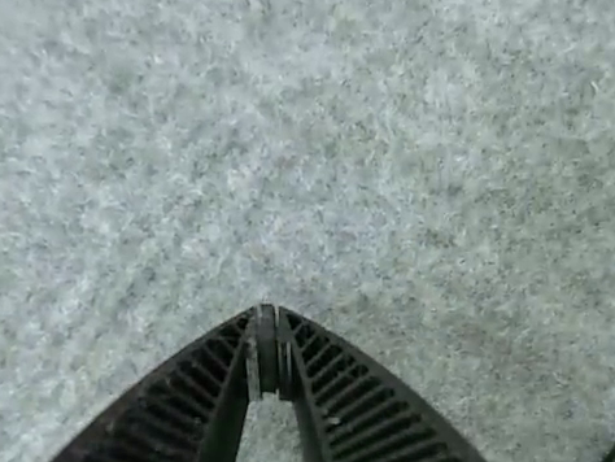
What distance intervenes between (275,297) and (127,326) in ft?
0.119

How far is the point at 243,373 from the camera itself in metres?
0.117

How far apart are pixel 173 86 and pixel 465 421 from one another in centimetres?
11.3

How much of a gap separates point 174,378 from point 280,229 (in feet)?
0.174

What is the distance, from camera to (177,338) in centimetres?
14.4

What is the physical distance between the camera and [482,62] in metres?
0.153

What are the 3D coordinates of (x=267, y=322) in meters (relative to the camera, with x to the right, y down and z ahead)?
(-0.009, 0.020, 0.128)

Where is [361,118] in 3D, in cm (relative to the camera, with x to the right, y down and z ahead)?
(1.4, -2.8, 14.8)

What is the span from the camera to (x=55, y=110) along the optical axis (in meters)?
0.138

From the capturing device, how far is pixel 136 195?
142 mm

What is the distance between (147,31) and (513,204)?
102 millimetres

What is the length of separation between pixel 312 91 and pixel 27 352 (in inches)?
3.65

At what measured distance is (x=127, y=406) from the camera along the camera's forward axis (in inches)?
3.75

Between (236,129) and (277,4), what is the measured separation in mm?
32

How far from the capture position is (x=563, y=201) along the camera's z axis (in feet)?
0.518

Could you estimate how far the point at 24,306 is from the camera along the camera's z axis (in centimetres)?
13.9

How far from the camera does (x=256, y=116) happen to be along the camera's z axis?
0.144m

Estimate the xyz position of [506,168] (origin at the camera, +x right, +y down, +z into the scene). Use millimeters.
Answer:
(52, -16, 155)
